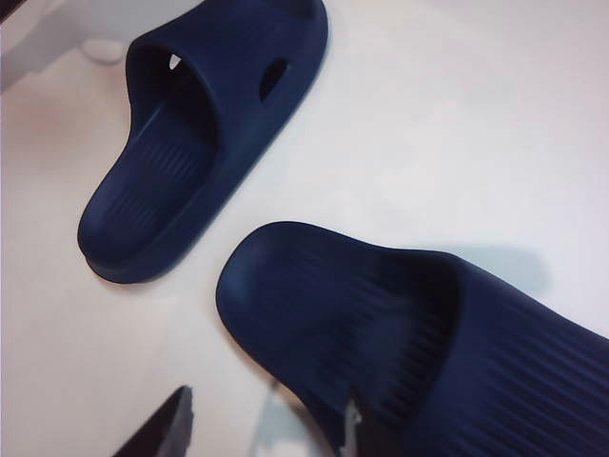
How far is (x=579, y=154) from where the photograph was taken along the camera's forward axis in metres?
0.252

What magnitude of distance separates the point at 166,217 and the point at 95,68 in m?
0.249

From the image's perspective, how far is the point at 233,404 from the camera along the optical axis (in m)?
0.264

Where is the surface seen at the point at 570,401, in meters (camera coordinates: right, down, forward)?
(0.098, 0.066, 0.164)

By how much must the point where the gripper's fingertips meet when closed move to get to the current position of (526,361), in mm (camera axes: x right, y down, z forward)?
(94, 15, 74)

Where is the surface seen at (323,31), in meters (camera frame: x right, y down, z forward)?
(0.010, -0.153, 0.340)

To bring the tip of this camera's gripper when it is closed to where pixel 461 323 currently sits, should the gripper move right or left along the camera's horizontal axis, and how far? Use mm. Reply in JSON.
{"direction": "right", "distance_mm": 71}

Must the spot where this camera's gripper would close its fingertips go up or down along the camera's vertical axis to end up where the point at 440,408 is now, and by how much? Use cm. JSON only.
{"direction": "down", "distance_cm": 3.2}

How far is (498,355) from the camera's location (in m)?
0.172

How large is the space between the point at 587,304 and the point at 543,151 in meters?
0.092

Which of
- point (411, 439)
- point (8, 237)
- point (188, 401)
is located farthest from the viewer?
point (8, 237)

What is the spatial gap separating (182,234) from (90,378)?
0.118 meters

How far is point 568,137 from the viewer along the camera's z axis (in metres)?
0.258

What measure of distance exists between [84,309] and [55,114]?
0.231m

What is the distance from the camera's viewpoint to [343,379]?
22.2cm

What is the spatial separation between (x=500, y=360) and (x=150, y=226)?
9.44 inches

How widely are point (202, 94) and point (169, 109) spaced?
2.9 centimetres

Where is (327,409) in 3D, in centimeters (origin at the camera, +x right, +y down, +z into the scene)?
(0.9, 9.1, 21.7)

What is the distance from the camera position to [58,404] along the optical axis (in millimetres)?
301

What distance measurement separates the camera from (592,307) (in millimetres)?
221

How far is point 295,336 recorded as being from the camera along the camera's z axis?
24.0 centimetres

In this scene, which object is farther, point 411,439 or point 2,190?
point 2,190

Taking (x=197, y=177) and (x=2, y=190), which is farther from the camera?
(x=2, y=190)

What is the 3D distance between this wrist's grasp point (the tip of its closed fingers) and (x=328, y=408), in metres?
0.134

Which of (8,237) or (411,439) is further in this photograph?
(8,237)

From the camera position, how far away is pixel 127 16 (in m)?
0.471

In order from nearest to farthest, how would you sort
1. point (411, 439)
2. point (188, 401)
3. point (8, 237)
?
point (411, 439), point (188, 401), point (8, 237)
